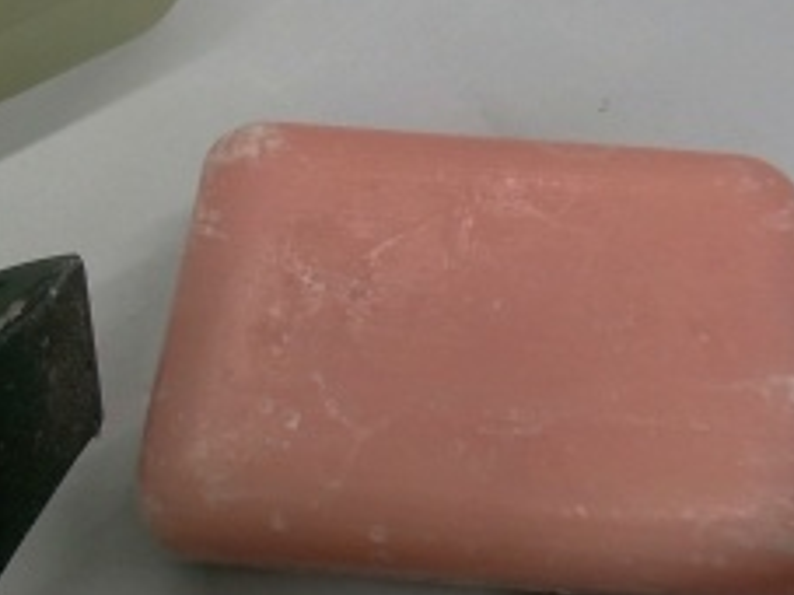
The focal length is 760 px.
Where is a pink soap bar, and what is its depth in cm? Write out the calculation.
Location: (498, 390)
Opposite edges: (495, 581), (526, 141)
Apparent span = sqrt((526 - 495)^2 + (581 - 141)^2) = 441 px
Actual span: about 5.1 cm
Distance from the camera = focal length * actual span / apparent span = 760 * 5.1 / 441 = 8.8 cm
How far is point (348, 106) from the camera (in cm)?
13.1
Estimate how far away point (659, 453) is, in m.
0.08
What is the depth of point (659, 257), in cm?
8.8
